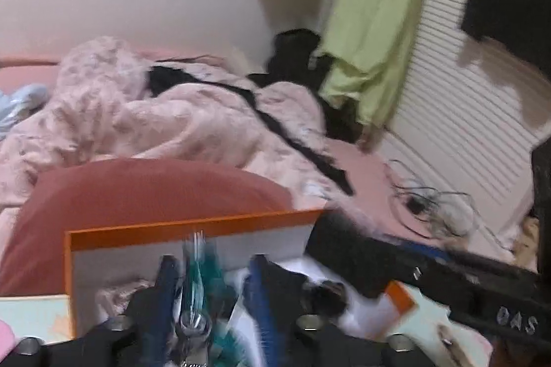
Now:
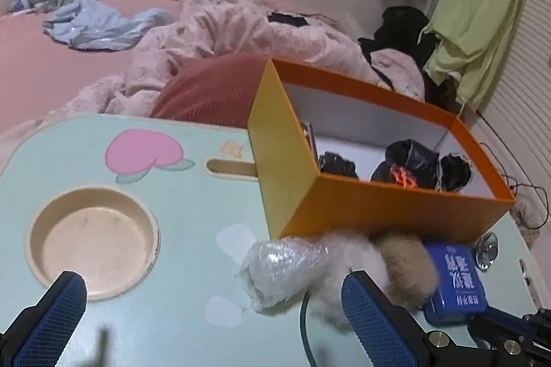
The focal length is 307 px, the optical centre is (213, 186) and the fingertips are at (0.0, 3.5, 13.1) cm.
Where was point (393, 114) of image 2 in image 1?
[237, 237]
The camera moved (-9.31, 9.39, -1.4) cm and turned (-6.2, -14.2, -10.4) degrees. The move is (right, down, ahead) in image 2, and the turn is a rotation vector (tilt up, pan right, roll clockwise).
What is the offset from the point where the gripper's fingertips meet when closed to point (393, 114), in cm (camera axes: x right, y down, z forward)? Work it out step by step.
In image 1: (237, 237)
Lens distortion: too large to triangulate
Depth ≈ 25.1 cm
Right of the camera ≈ 17.2 cm
Down from the camera ≈ -6.9 cm
Offset = (right, down, depth) − fingertips = (17.2, -6.9, 25.1) − (0.0, 3.5, 13.1) = (17.2, -10.4, 12.0) cm
Between the fingers? no
